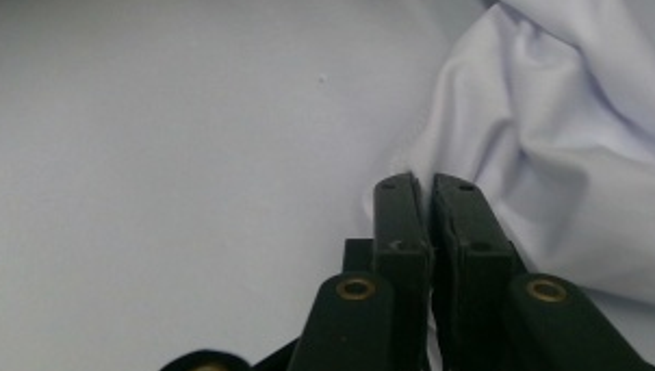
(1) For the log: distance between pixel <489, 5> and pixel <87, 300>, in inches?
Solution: 5.3 in
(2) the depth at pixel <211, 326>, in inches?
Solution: 4.6 in
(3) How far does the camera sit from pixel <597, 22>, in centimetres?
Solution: 9.7 cm
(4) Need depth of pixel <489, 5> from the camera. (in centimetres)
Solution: 13.5 cm
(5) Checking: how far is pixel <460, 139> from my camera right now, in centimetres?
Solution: 9.6 cm
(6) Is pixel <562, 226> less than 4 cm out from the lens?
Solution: no
